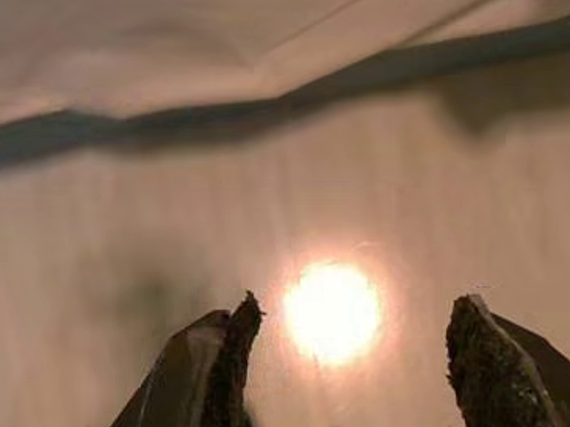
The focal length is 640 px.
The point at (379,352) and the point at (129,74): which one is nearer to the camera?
The point at (129,74) is nearer.
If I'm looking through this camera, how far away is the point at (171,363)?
Roughly 8.8 cm.
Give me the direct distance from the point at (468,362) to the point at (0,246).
That's roughly 65.6 cm.
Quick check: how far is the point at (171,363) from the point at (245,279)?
I get 57.4 cm.
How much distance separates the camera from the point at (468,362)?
Estimated at 10.3 cm.
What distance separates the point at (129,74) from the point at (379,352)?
Close to 37.8 cm.
